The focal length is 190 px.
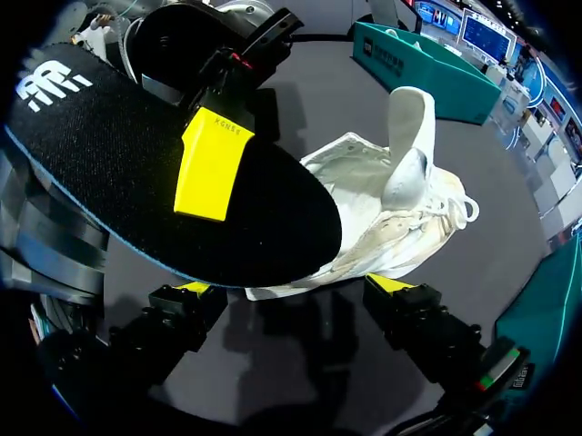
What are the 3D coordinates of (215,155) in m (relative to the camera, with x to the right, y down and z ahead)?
(-0.029, -0.020, 0.064)

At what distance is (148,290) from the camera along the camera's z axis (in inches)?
7.40

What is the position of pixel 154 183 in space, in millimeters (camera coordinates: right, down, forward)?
(-49, -9, 54)

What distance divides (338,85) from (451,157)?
0.940ft

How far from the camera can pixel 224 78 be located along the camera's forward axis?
76 mm

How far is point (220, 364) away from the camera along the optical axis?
0.487ft

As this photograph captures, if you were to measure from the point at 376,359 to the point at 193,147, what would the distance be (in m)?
0.232

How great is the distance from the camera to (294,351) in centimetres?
15.6

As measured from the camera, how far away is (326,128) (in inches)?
11.60

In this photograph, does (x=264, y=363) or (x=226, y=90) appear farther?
(x=264, y=363)

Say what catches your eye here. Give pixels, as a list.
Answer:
- white lace-up shoe [399, 218]
- blue underside [78, 210]

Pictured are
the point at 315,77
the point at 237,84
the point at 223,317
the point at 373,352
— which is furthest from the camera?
the point at 315,77

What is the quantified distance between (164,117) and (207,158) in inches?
1.27

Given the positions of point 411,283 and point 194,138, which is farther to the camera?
point 411,283

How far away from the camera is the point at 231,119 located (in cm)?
6.7

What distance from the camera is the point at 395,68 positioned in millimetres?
302

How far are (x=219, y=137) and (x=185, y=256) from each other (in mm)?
44

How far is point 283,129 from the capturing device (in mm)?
300
